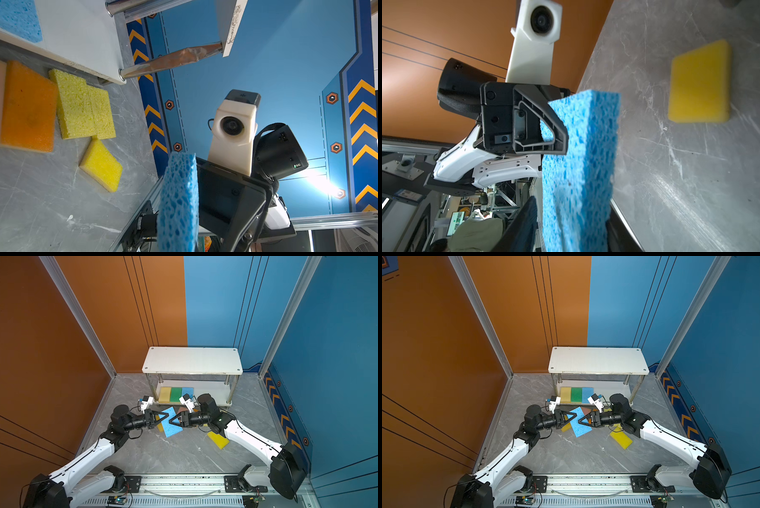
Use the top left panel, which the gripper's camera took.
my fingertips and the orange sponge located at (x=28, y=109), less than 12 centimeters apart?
no

